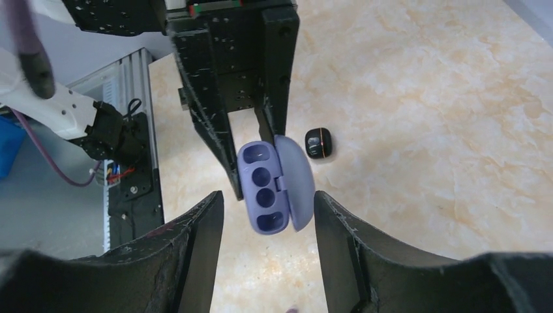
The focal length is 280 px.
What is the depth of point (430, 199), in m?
0.40
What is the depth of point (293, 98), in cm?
53.6
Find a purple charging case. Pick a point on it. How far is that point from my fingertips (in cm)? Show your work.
Where the fingertips would meet: at (269, 197), depth ≈ 14.9 cm
Purple charging case: at (275, 173), depth ≈ 18.7 cm
Forward = object depth − fingertip depth = 18.7 − 14.9 = 3.8 cm
Right of the fingertips ≈ 0.3 cm
Down from the fingertips ≈ -1.1 cm
Total distance = √(forward² + right² + down²) = √(3.8² + 0.3² + (-1.1)²) = 4.0 cm
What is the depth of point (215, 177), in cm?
52.2
